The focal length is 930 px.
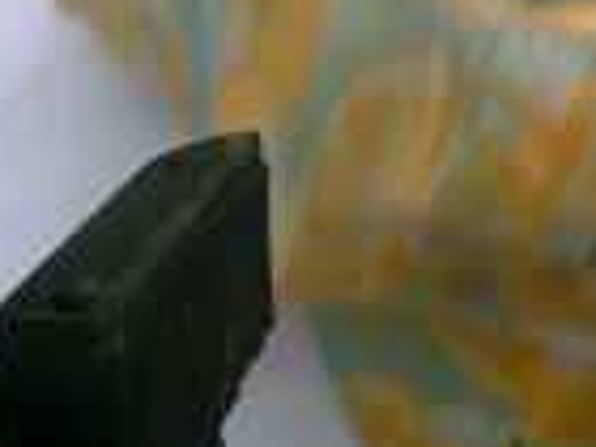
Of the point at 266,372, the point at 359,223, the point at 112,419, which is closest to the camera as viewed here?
the point at 112,419

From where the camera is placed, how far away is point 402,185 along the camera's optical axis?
11.8 centimetres

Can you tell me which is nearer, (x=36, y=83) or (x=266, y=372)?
(x=266, y=372)

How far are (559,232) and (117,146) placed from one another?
128 mm

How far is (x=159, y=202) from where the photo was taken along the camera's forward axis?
0.09 metres

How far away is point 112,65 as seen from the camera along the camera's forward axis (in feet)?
0.74

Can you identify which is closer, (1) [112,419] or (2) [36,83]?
(1) [112,419]

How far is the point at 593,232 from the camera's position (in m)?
0.11

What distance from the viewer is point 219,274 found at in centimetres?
8.6

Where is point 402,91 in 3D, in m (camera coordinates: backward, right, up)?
(-0.120, 0.014, 0.017)

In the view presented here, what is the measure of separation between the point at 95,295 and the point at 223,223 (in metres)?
0.02

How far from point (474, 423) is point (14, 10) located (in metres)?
0.15

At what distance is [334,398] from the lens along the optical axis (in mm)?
183

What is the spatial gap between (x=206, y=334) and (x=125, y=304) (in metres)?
0.01

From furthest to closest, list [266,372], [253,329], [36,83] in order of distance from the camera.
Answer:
[36,83]
[266,372]
[253,329]

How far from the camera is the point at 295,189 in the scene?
0.14 meters

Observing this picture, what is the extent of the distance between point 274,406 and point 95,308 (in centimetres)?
11.9

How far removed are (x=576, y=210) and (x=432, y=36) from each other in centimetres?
3.0

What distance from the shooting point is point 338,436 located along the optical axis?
0.18 meters

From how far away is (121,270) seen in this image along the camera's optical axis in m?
0.07

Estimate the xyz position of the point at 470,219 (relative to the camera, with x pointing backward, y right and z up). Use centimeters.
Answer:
(-11.5, 2.2, 0.0)

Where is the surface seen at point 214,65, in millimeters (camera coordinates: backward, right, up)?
(-131, -11, 22)

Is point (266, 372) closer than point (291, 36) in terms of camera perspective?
No
